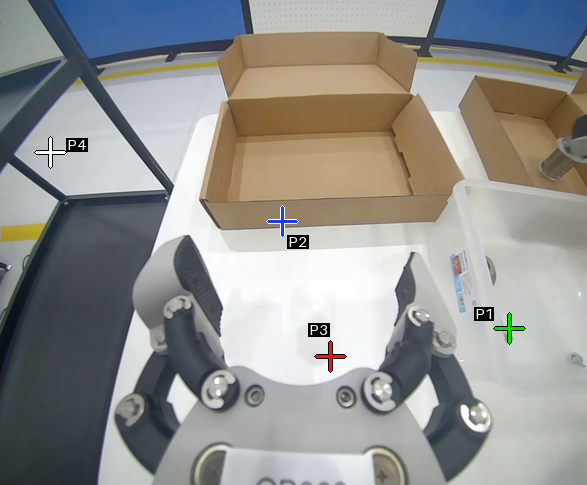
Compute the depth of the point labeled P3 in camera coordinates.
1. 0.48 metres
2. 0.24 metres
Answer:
2. 0.24 metres
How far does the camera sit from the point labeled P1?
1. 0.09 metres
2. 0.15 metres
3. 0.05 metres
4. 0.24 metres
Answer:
4. 0.24 metres
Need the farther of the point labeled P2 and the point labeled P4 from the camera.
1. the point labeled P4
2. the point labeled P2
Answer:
1. the point labeled P4
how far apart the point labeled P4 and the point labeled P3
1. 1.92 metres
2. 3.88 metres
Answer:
1. 1.92 metres
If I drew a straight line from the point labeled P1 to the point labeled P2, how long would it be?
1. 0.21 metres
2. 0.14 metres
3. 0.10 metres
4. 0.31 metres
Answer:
4. 0.31 metres
